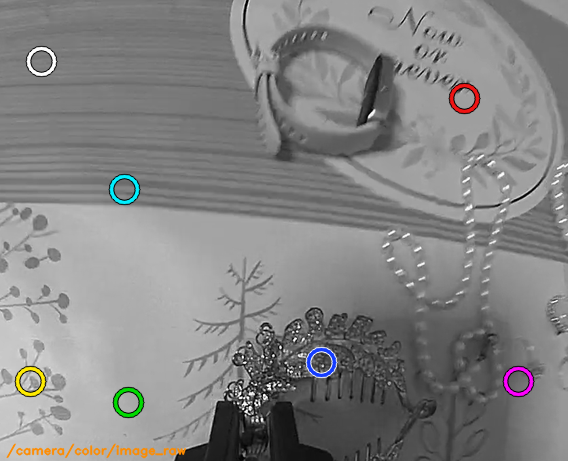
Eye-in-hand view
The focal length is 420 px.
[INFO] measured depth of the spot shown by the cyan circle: 0.152 m.
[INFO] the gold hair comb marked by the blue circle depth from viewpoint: 0.133 m.
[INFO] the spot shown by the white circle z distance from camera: 0.167 m.
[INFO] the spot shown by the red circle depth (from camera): 0.204 m.
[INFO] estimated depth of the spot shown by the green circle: 0.126 m.
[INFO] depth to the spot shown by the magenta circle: 0.156 m.
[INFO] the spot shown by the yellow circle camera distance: 0.121 m.
